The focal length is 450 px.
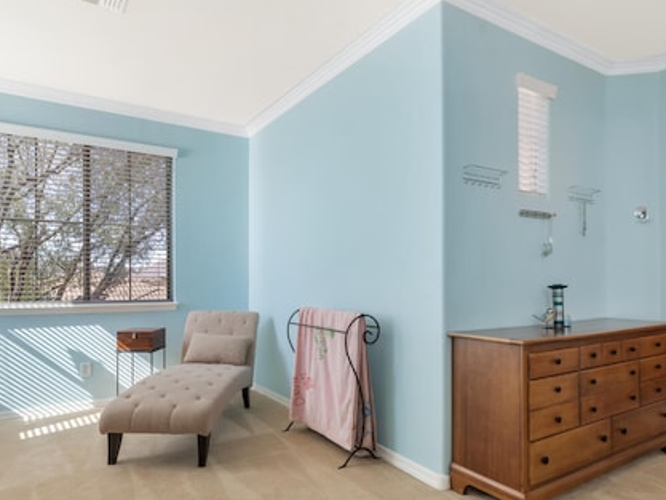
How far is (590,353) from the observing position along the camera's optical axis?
2.40m

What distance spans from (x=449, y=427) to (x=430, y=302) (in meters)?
0.70

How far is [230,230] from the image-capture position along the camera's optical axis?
191 inches

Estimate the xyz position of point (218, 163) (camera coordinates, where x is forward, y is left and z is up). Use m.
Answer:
(4.83, 1.22, 0.90)

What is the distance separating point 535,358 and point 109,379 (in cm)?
369

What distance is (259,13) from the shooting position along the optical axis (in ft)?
9.58

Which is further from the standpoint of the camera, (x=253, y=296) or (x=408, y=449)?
(x=253, y=296)

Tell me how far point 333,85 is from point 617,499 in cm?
327

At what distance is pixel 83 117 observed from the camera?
4154mm

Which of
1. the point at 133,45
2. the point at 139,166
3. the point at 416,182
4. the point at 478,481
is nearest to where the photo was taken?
the point at 478,481

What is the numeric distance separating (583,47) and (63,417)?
16.3 feet

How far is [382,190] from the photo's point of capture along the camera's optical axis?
299 centimetres

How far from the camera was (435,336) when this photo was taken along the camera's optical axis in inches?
98.1

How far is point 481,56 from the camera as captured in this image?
2.76 meters

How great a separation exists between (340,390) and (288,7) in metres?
2.42

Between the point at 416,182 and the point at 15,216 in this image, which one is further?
the point at 15,216

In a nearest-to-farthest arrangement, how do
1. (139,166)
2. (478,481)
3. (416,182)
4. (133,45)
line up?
(478,481) < (416,182) < (133,45) < (139,166)

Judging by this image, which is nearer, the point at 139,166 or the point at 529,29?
the point at 529,29

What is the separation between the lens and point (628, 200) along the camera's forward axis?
11.0ft

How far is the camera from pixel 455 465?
2.37m

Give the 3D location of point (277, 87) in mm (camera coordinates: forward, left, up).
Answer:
(4018, 486, 1404)

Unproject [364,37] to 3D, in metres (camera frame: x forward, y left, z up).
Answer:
(3.15, -0.22, 1.43)

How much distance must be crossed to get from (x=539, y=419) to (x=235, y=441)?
203 centimetres
